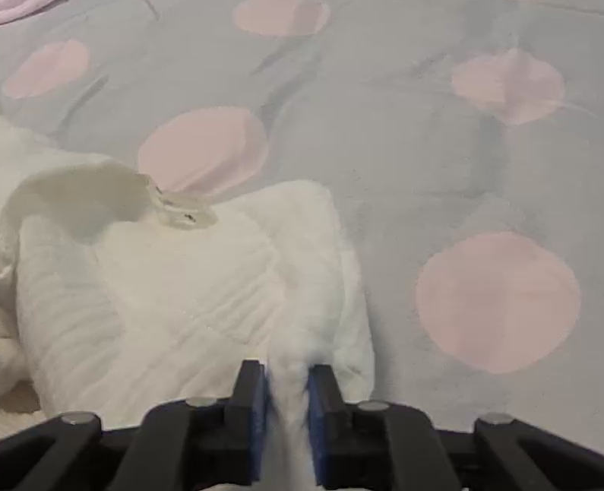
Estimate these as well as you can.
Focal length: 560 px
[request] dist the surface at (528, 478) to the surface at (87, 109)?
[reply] 34.8 centimeters
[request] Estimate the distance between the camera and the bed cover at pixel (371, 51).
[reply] 35.2 centimeters
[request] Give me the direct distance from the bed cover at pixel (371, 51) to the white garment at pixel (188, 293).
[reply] 24.4 centimeters
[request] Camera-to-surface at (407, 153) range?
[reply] 29.3 centimeters
